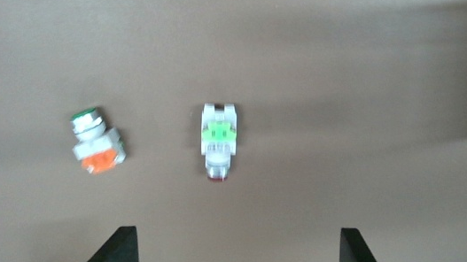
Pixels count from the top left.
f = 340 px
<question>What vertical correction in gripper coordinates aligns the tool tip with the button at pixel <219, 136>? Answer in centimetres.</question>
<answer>The TCP, moving up or down in the gripper frame to center on the button at pixel <219, 136>, needs to go 2.5 cm up.</answer>
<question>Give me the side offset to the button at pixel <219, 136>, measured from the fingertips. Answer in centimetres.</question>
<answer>The horizontal offset in the image from the tool tip to the button at pixel <219, 136> is 3.4 cm left.</answer>
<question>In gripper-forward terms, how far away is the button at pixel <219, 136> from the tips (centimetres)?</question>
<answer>Ignoring sideways offset, the button at pixel <219, 136> is ahead of the fingertips along the gripper's axis by 20.3 cm.</answer>
